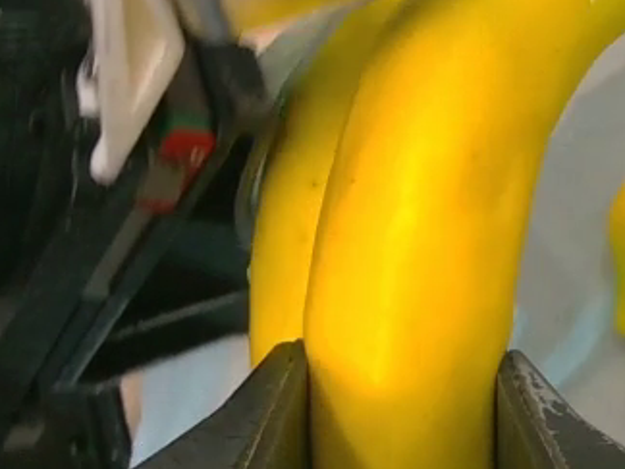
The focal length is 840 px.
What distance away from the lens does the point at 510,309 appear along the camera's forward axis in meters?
0.127

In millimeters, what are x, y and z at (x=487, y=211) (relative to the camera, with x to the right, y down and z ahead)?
(26, -3, 123)

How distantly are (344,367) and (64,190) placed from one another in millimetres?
59

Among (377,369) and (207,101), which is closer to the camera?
(377,369)

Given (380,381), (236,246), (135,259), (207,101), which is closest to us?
(380,381)

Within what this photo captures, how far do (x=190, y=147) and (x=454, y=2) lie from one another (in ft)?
0.160

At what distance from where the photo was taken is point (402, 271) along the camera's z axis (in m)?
0.120

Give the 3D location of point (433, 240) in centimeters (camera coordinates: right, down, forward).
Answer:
(1.8, 0.1, 12.0)

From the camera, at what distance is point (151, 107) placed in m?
0.133

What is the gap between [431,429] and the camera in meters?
0.119

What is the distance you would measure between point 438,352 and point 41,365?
0.320ft

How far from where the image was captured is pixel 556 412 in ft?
0.347

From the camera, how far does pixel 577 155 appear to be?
0.364 m

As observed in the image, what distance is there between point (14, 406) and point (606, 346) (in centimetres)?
22.5

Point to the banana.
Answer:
(417, 236)

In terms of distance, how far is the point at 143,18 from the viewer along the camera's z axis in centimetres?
12.1

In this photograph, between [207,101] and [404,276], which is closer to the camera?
[404,276]

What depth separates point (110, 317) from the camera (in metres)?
0.180
